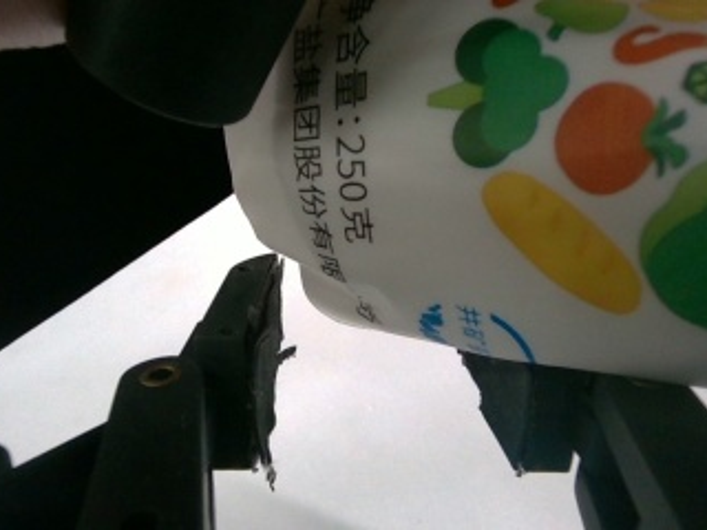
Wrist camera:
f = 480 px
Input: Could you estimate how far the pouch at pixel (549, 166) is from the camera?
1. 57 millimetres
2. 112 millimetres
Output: 1.
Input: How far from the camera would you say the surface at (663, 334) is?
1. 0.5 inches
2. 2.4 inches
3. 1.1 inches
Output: 2.
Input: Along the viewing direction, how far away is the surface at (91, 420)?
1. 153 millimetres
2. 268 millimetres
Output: 2.
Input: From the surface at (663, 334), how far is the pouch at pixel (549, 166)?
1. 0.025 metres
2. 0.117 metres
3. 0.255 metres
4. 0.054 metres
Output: 1.
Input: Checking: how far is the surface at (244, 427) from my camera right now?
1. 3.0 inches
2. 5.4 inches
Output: 1.
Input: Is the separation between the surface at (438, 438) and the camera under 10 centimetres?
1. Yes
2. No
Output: 2.
